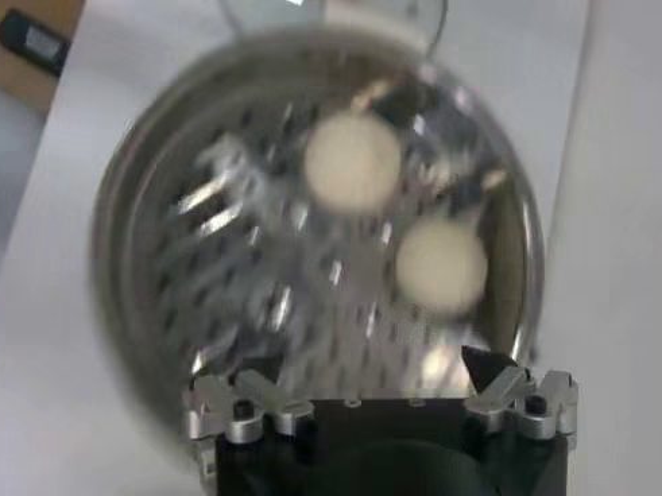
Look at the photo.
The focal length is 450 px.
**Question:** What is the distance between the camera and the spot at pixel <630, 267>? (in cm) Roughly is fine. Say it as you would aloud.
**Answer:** Fifty-three centimetres

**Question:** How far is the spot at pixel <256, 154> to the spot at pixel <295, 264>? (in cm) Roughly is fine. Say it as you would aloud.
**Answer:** Nine centimetres

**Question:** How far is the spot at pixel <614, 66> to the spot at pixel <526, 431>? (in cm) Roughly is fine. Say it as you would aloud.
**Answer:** Sixty centimetres

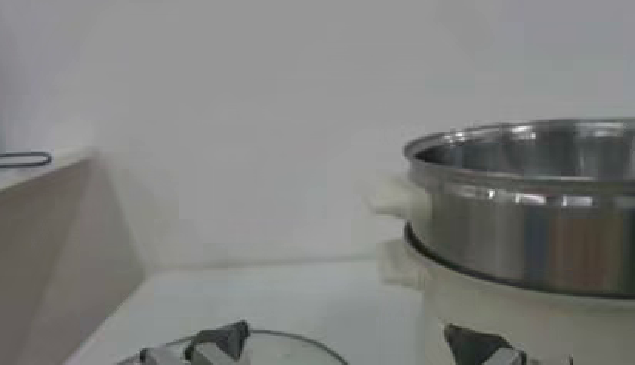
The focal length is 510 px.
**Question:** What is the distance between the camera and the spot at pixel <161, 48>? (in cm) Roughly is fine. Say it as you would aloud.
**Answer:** Seventy-seven centimetres

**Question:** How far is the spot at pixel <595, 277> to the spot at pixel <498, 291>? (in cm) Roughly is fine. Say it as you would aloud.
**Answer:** Six centimetres

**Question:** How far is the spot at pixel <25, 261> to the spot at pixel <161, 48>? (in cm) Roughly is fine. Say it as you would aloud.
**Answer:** Forty-two centimetres

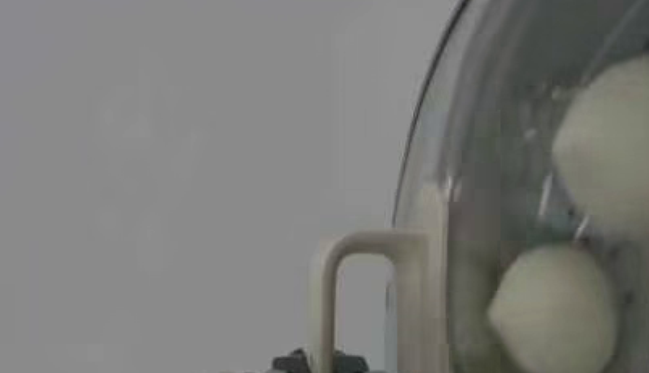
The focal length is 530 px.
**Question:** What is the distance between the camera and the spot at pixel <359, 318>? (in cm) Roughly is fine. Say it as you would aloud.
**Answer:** Fifty-four centimetres

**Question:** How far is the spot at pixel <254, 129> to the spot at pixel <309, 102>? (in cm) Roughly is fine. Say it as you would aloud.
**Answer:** Six centimetres

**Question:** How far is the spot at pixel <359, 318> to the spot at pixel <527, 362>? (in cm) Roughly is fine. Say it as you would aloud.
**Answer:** Twenty-eight centimetres

